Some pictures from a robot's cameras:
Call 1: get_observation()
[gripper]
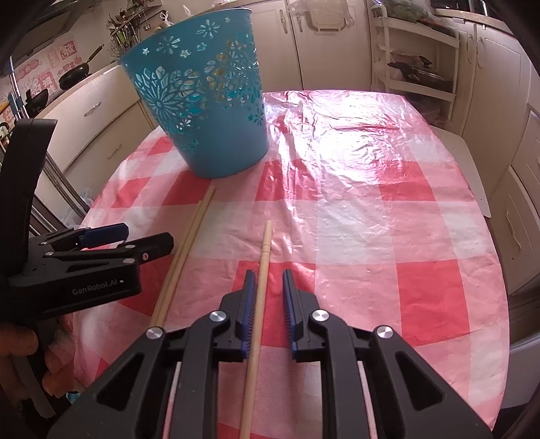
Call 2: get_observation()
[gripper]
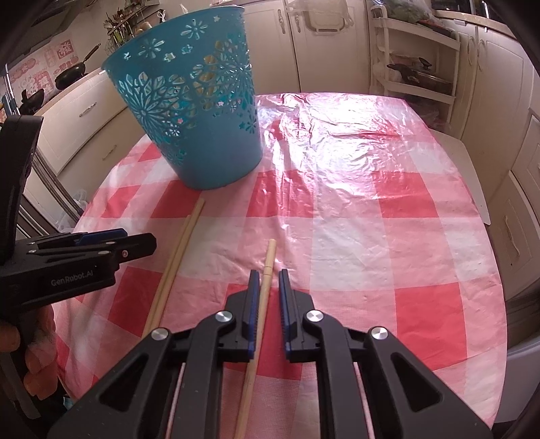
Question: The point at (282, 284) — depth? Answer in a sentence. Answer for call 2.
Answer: Its depth is about 11.0 cm.

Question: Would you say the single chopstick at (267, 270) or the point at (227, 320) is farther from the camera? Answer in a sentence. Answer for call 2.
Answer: The single chopstick at (267, 270) is more distant.

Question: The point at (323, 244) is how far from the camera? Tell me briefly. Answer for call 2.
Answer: Around 14.2 cm.

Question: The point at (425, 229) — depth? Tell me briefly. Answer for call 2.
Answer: Roughly 12.9 cm from the viewpoint.

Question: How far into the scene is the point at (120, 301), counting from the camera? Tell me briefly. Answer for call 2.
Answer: 13.9 cm.

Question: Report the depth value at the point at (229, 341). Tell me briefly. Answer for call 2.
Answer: Estimated at 6.9 cm.

